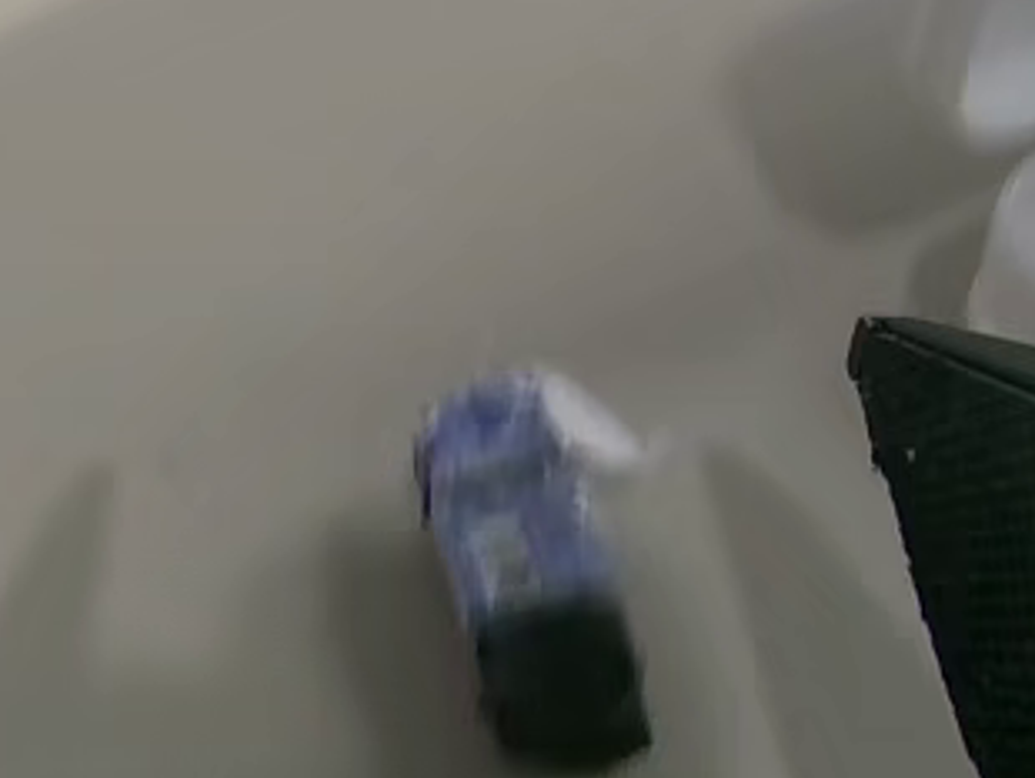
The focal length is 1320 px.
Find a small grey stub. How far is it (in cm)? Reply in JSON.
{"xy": [529, 545], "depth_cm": 12.0}
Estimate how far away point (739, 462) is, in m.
0.141
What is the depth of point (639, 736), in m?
0.117
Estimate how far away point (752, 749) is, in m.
0.119
